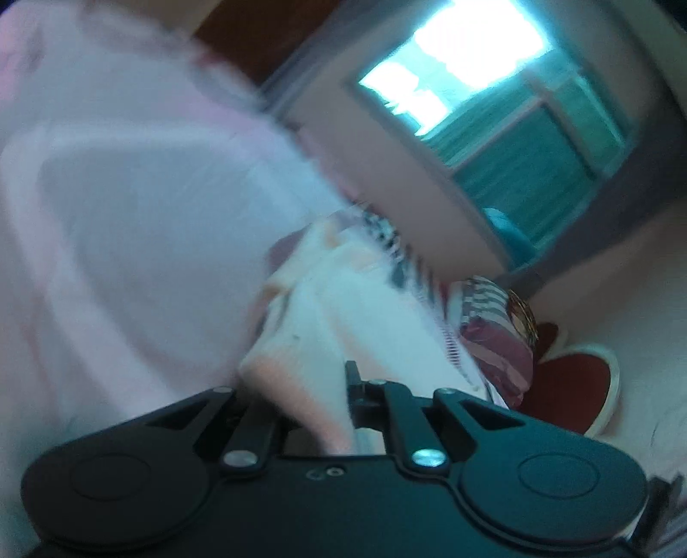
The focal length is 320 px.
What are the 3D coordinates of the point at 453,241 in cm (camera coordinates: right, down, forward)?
(69.9, -30.1, 181.8)

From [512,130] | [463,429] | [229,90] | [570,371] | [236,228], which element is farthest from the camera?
[512,130]

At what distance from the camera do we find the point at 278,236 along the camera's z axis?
25.1 cm

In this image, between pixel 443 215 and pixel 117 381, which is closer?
pixel 117 381

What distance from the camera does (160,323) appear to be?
4.87 inches

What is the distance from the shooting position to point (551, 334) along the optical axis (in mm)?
1634

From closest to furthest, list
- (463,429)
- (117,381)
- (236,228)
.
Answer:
(463,429)
(117,381)
(236,228)

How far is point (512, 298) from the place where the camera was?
1550 mm

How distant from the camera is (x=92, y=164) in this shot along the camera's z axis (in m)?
0.131

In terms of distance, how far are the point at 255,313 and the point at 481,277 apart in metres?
1.775

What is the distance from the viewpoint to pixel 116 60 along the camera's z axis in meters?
0.186

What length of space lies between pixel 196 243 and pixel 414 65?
2.039 metres

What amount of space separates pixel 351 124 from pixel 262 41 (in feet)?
2.654

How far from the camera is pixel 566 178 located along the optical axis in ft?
5.112

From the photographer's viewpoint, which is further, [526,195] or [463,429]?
[526,195]

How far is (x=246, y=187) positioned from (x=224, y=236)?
0.083 m

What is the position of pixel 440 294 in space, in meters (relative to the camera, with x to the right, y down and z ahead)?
(0.553, 0.014, 1.649)

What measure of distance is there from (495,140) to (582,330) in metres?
1.264

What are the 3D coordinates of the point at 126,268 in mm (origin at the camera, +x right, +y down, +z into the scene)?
(-96, -11, 123)

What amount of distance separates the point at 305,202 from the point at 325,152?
1.426 m

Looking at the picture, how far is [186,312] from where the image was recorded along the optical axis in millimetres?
138

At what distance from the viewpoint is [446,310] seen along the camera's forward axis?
157.1cm
